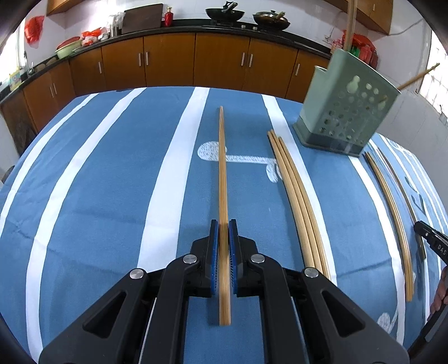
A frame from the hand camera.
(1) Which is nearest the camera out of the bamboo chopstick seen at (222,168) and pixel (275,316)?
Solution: pixel (275,316)
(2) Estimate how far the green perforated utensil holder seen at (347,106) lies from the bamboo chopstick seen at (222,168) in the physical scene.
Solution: 17.8 centimeters
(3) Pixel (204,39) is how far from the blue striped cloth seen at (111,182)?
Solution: 122.7 centimeters
